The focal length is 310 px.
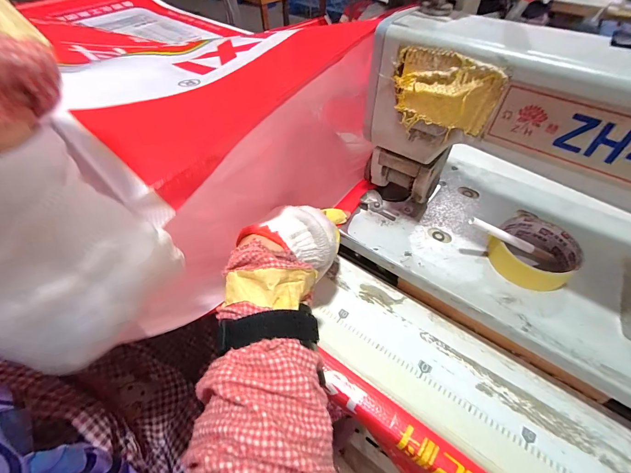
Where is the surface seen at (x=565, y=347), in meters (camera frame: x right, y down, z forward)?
(0.228, 0.102, 0.279)

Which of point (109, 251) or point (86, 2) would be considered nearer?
point (109, 251)

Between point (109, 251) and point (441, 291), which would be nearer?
point (109, 251)

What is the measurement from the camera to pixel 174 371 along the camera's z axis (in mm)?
398

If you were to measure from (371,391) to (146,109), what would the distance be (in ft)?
1.131

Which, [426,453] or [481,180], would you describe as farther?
[481,180]

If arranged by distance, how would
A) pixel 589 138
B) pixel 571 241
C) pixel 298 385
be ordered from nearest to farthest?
1. pixel 298 385
2. pixel 589 138
3. pixel 571 241

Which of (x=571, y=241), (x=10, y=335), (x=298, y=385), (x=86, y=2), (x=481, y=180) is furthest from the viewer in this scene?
(x=86, y=2)

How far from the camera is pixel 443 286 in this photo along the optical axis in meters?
0.321

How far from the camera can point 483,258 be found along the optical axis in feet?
1.130

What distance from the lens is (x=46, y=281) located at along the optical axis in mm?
114

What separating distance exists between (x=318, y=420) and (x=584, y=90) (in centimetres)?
28.1

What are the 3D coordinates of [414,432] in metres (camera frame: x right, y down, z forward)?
(0.090, 0.178, 0.277)

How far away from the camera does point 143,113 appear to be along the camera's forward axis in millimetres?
287

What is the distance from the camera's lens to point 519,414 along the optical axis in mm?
292

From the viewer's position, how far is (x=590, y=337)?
0.935 feet

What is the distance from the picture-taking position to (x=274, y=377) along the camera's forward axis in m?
0.190

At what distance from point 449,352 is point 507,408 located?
6.7cm

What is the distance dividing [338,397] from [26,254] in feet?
0.907

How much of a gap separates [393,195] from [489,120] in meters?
0.170

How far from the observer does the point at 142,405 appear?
0.387 m

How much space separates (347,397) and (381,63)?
1.041ft

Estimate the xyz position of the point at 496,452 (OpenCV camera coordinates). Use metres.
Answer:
(0.158, 0.189, 0.268)
